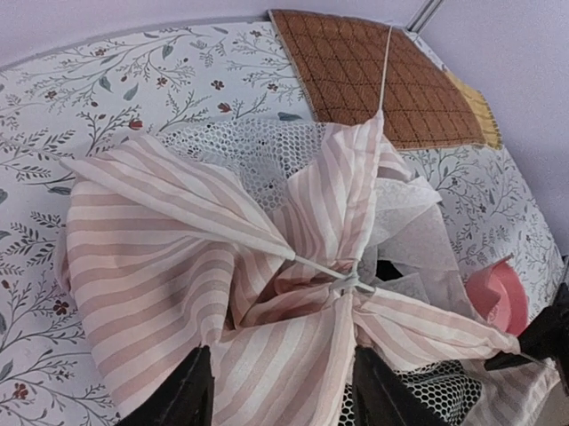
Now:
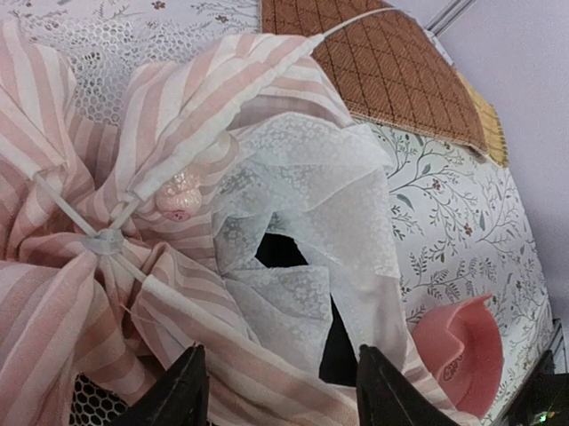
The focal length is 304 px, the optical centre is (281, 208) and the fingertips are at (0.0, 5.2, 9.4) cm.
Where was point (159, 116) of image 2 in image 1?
[341, 213]
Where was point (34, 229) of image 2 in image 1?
[257, 296]
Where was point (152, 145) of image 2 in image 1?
[342, 229]
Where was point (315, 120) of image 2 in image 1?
[390, 181]
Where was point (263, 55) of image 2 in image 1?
[363, 145]
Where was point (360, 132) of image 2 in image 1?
[419, 183]
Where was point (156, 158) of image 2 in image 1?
[347, 235]
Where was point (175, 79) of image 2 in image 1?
[338, 184]
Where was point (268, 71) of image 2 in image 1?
[374, 158]
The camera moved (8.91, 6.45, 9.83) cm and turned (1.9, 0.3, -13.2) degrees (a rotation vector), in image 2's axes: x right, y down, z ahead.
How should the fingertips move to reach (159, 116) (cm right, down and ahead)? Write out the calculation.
In image 1: (341, 213)
Lens distortion: significant, but it mostly cancels in the depth
Corrected for the turn = (341, 213) rotated by (-1.9, -0.3, 13.2) degrees = (336, 236)
Parallax in x = 336 − 159 = 177 px
Pixels from centre = 336 − 281 = 55 px
Depth = (focal length × move right − pixels from centre × move ahead) ÷ parallax = (304 × 8.91 − 55 × 9.83) ÷ 177 = (2708.64 − 540.65) ÷ 177 = 2167.99 ÷ 177 = 12.2 cm
Right of the camera ≈ -5.4 cm
Down from the camera ≈ -4.1 cm
From the fingertips = (right, down, depth) − fingertips = (-5.4, -4.1, 12.2) − (0.0, 5.2, 9.4) = (-5.4, -9.3, 2.8) cm
Would the fingertips close on that exact spot? no
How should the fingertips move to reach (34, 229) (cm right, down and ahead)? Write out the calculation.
In image 1: (257, 296)
Lens distortion: too large to triangulate
Depth ≈ 11.8 cm
Right of the camera ≈ -12.5 cm
Down from the camera ≈ 1.0 cm
From the fingertips = (right, down, depth) − fingertips = (-12.5, 1.0, 11.8) − (0.0, 5.2, 9.4) = (-12.5, -4.2, 2.4) cm
Would the fingertips close on that exact spot? no
